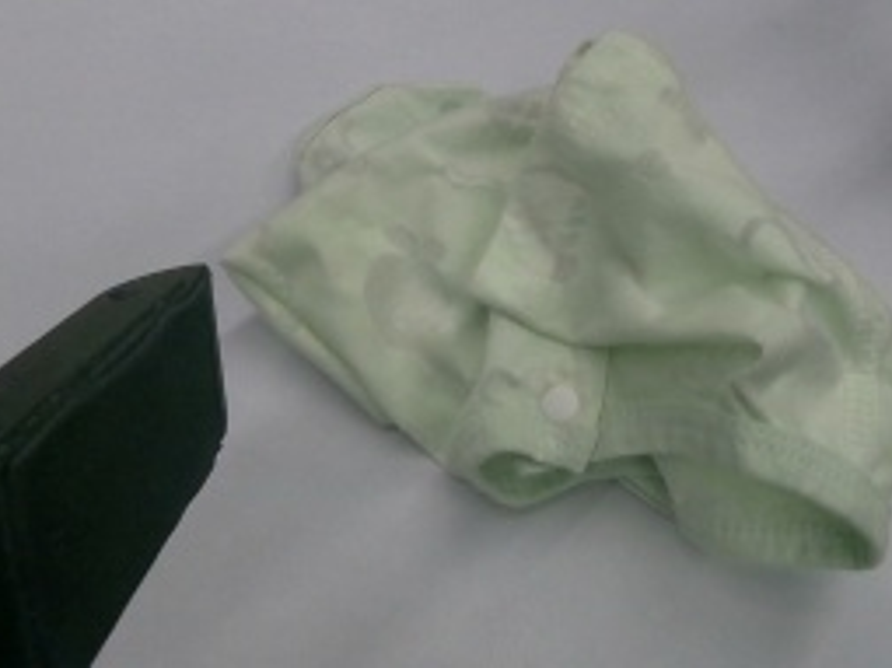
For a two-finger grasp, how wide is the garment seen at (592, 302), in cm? 9.8 centimeters
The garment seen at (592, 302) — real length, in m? 0.196 meters
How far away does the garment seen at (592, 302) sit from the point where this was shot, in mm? 187 millimeters
